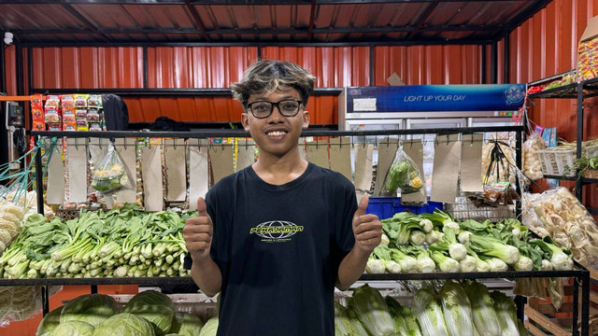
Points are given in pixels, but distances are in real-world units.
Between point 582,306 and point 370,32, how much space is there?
4991 millimetres

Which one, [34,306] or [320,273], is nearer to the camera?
[320,273]

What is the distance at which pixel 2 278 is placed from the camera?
197 centimetres

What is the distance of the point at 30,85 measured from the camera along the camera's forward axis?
19.7ft

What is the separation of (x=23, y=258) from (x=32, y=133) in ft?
2.72

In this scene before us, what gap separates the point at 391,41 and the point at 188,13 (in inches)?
142

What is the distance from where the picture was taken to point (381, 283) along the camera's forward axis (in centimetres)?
399

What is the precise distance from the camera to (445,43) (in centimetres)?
609

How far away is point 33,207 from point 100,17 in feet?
10.9

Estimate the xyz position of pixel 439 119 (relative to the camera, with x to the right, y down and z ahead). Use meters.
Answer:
(2.25, -0.77, 5.21)

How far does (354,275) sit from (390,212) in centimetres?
194

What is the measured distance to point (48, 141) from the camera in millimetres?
2256

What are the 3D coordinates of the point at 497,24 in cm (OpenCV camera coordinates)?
(343, -248, 564)

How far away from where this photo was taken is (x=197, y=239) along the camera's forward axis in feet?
4.12

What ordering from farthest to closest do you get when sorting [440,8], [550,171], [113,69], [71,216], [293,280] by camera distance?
[113,69] > [440,8] > [550,171] > [71,216] > [293,280]

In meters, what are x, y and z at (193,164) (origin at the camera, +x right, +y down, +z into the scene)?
(-0.73, -0.02, 2.28)

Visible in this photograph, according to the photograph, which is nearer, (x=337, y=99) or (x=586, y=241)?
(x=586, y=241)

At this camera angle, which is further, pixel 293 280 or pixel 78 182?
pixel 78 182

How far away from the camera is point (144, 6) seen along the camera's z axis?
190 inches

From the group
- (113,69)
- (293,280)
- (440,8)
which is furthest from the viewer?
(113,69)

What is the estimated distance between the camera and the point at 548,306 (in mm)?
3611

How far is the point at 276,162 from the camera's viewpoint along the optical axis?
149 cm

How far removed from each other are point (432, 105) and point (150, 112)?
4.97m
